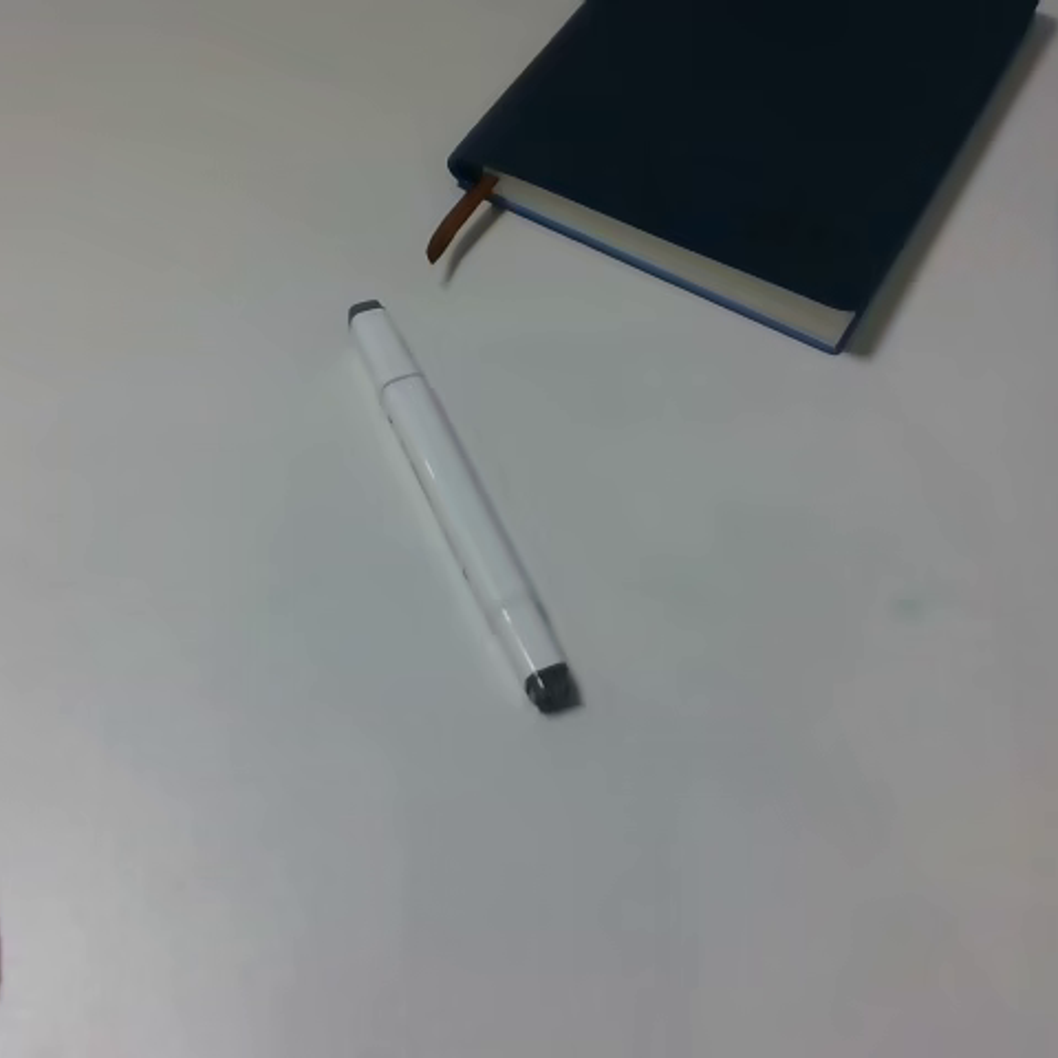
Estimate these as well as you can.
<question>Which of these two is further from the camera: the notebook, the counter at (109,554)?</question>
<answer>the notebook</answer>
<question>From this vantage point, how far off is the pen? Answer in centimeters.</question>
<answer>41 centimetres</answer>
